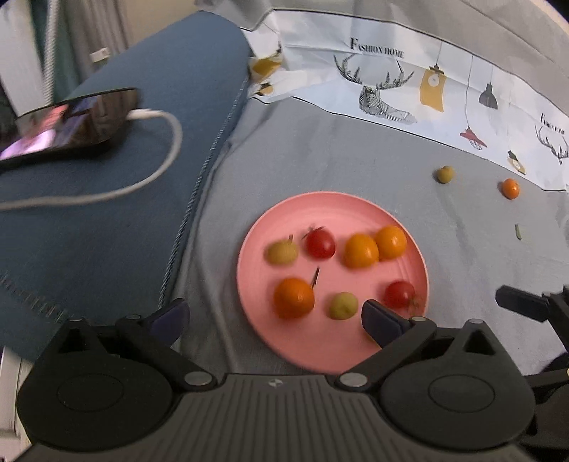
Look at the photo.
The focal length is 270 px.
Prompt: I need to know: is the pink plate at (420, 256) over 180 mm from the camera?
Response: yes

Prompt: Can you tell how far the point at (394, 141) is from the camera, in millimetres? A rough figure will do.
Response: approximately 405 mm

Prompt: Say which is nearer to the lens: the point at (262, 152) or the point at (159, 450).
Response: the point at (159, 450)

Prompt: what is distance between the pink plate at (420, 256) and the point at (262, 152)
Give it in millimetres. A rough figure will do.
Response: approximately 239 mm

